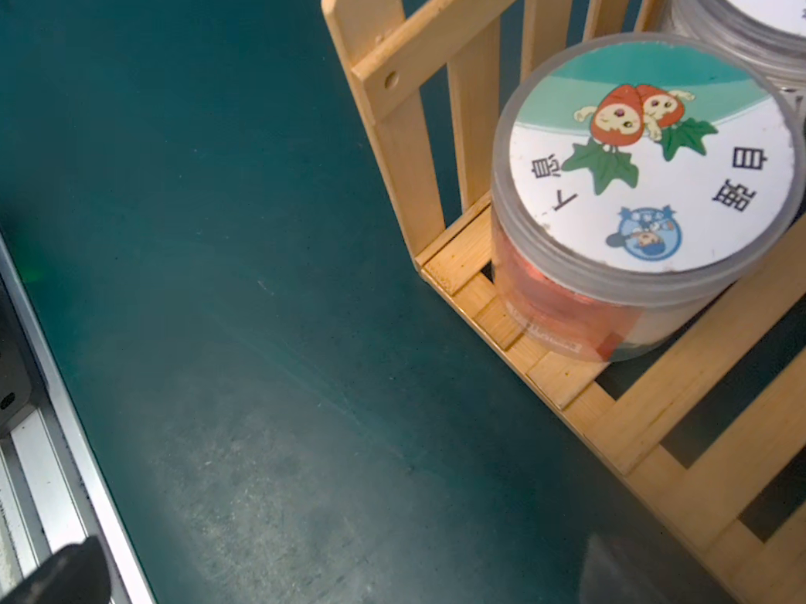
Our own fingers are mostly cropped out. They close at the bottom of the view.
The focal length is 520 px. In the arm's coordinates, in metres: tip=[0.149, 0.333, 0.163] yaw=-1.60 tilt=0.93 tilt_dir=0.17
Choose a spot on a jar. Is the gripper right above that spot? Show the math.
Jar: pixel (649, 156)
Spot straight below the gripper: (430, 557)
Gap right in the image ≈ 0.084 m
Gap up in the image ≈ 0.104 m
Image right, in the arm's axes = (cos(yaw), sin(yaw)) = (cos(-1.60), sin(-1.60)) = (-0.029, -1.000)
Image up, in the arm's axes = (-sin(yaw), cos(yaw)) = (1.000, -0.029)
Move = gap right × image right + gap up × image up = 0.084 × (-0.029, -1.000) + 0.104 × (1.000, -0.029) = (0.102, -0.087) m
New position = tip + move = (0.149, 0.333) + (0.102, -0.087) = (0.251, 0.246) m
Distance to move = √(0.102² + (-0.087)²) = 0.134 m
Lined up (within 0.02 m)? 0.134 ≥ 0.02, so no
